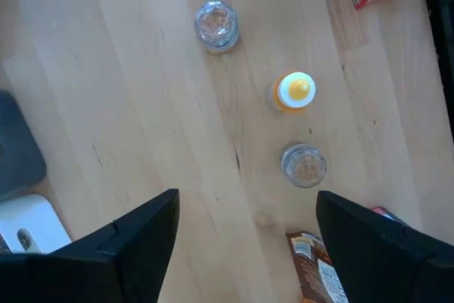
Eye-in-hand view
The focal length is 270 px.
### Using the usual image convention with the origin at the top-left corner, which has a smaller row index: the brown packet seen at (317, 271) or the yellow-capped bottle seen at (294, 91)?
the yellow-capped bottle

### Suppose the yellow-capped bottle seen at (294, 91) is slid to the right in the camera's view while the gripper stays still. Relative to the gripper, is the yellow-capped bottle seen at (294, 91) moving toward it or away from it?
away from it

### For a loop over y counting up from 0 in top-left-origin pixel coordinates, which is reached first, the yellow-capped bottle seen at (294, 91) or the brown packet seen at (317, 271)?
the yellow-capped bottle

